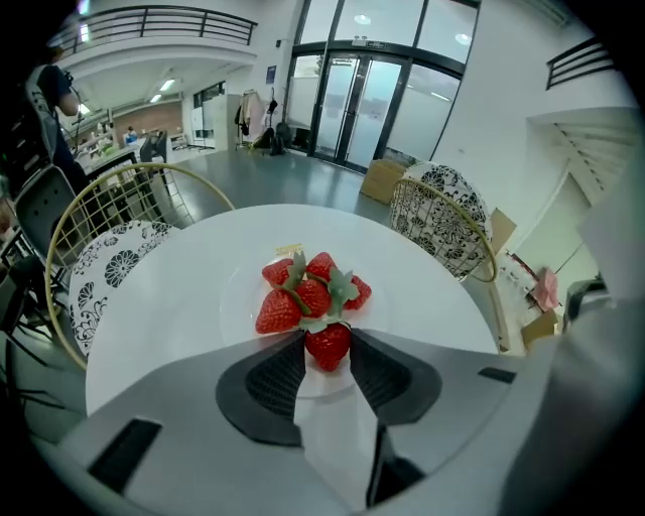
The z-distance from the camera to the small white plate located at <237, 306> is 11.8 cm.
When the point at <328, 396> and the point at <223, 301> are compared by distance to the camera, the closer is the point at <328, 396>.
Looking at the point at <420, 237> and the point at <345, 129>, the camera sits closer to the point at <420, 237>.
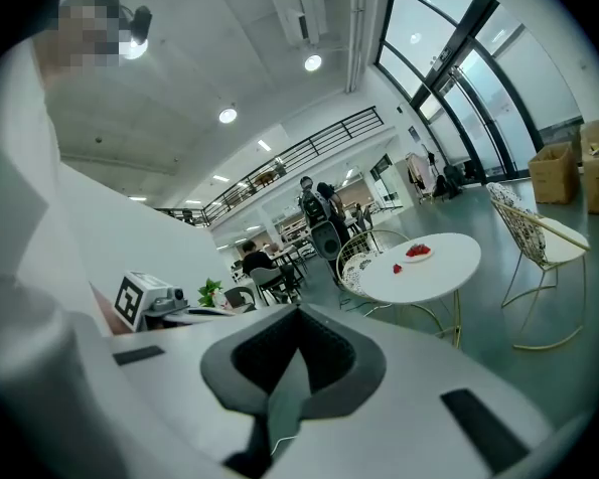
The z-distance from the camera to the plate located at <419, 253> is 53.5 cm.
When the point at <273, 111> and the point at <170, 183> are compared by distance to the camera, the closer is the point at <273, 111>.
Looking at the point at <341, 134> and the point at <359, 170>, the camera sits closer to the point at <341, 134>.
